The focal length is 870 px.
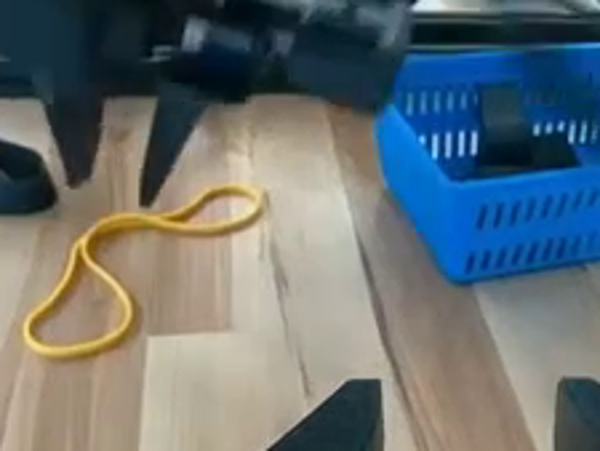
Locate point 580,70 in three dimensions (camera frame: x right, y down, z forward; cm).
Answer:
(14.2, -7.8, 42.8)

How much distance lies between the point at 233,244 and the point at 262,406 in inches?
3.87

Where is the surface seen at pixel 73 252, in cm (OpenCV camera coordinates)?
(-9.3, 1.2, 37.5)

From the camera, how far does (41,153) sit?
1.471 feet

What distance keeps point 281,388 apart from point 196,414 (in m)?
0.032

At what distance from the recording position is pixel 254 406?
0.303m

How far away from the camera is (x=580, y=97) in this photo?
433 millimetres

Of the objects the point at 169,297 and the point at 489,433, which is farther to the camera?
the point at 169,297

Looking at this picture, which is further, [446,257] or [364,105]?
[446,257]

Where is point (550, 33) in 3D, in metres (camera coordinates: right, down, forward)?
(0.162, -0.124, 0.548)

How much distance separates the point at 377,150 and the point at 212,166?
0.085 m

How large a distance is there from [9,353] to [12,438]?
0.142 ft

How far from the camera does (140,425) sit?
0.975ft

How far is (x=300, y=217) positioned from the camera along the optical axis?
0.401 meters

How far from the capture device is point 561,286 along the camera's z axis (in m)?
0.358

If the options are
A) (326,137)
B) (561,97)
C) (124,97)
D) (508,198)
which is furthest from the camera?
(124,97)

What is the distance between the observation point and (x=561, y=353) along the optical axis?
1.060ft

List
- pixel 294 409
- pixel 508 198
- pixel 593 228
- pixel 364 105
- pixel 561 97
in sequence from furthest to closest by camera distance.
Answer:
pixel 561 97
pixel 593 228
pixel 508 198
pixel 294 409
pixel 364 105

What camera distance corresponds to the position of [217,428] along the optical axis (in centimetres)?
29.5

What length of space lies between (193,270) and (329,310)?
62 mm

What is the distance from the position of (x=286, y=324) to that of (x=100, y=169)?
0.148 m

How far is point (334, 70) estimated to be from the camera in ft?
0.873

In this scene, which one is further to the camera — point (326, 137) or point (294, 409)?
point (326, 137)
